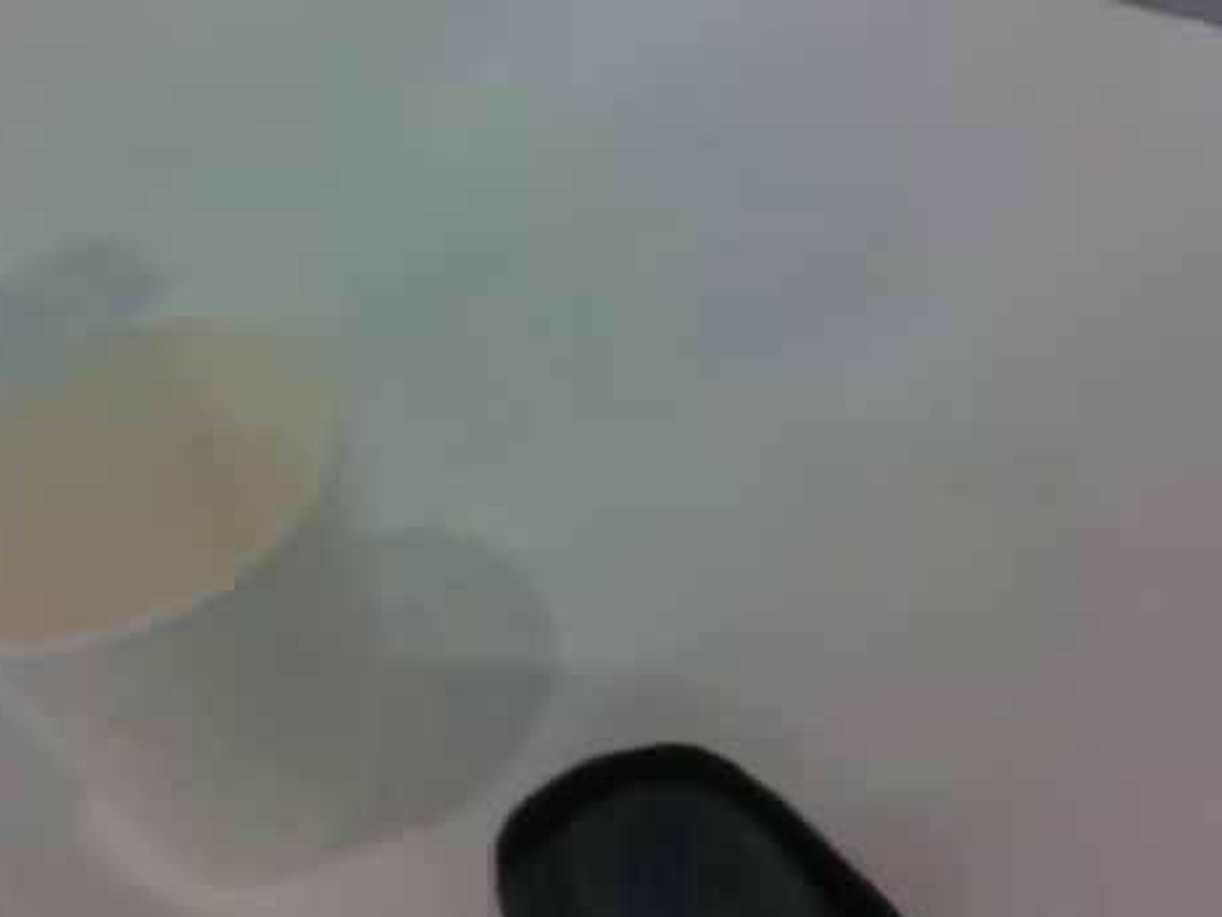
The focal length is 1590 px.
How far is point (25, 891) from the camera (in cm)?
30.0
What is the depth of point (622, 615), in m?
0.314
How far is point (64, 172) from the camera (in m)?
0.481
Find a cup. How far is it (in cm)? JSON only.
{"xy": [127, 541], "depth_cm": 29.6}
